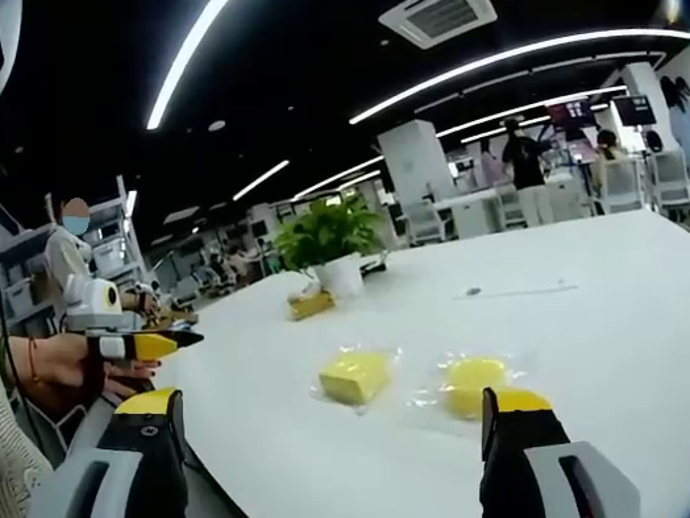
**Question:** Find the distance between the spot at pixel <212, 124> and the camera. In feet, please. Roughly is fine. Just the number.
**Answer:** 10

**Question:** Find the distance between the spot at pixel <328, 302> and the camera. In feet, please. Roughly is fine. Just the number.
**Answer:** 3

**Question:** Find the distance between the spot at pixel <290, 107> and the camera. In feet, please. Roughly is fine. Just the number.
**Answer:** 12

**Question:** Find the distance between the spot at pixel <536, 124> and the camera. In feet, please. Roughly is fine. Just the number.
**Answer:** 15

**Question:** Find the distance between the spot at pixel <423, 81> and the camera. In feet, please. Roughly is fine. Just the number.
**Answer:** 11

**Question:** Find the distance between the spot at pixel <530, 90> and the camera. In feet, please. Roughly is fine. Just the number.
**Answer:** 14

**Question:** Can you tell me which is farther away, the round block at <472, 384> or the square block at <354, 376>?
**Answer:** square block

